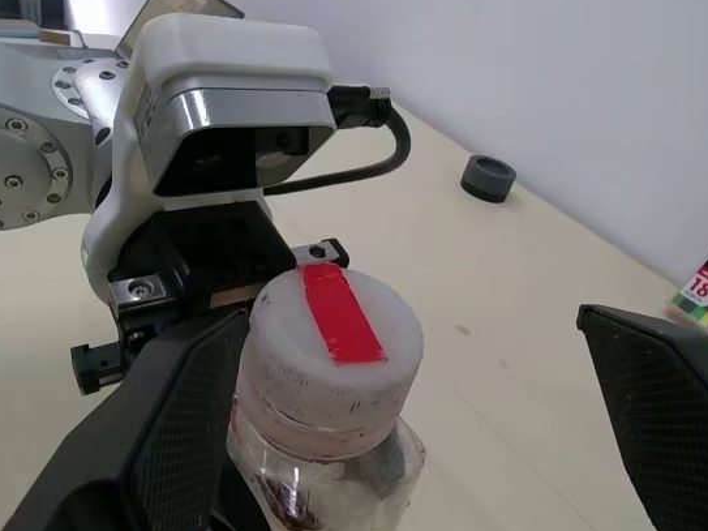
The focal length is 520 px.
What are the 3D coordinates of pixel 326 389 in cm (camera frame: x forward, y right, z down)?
(11.1, -0.6, 2.7)

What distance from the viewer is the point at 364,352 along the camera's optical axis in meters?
0.12

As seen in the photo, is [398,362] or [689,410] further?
[398,362]

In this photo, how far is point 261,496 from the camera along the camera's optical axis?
0.449 feet

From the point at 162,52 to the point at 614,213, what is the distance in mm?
647

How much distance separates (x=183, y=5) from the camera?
3.449 feet

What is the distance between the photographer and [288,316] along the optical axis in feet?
0.41

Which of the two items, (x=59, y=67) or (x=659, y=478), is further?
(x=59, y=67)

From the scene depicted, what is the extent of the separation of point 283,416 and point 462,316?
331 mm

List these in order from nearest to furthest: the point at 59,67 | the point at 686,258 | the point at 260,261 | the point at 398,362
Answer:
the point at 398,362, the point at 260,261, the point at 59,67, the point at 686,258

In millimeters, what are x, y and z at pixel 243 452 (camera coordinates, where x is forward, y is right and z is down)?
(134, -29, 49)

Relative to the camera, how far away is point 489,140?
2.503 ft

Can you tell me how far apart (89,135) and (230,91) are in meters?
0.11

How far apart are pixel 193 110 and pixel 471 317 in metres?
0.35

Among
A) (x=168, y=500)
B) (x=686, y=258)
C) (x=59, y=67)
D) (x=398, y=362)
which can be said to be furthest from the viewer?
(x=686, y=258)

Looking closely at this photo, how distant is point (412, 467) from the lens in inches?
5.77

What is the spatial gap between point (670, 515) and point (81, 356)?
0.507 ft

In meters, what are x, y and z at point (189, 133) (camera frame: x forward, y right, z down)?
(0.116, -0.037, -0.029)

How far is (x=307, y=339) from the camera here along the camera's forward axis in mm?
119

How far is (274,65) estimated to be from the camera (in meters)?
0.13

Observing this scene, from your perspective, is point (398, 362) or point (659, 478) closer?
point (659, 478)

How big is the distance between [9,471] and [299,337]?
0.21 meters

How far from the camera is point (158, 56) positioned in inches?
4.60
